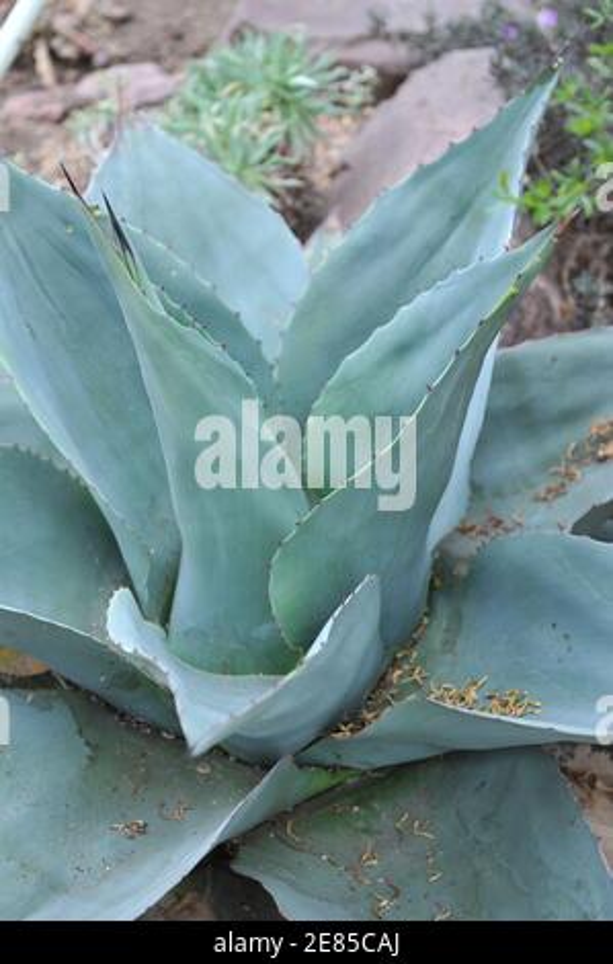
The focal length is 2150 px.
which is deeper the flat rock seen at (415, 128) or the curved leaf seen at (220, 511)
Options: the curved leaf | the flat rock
the flat rock
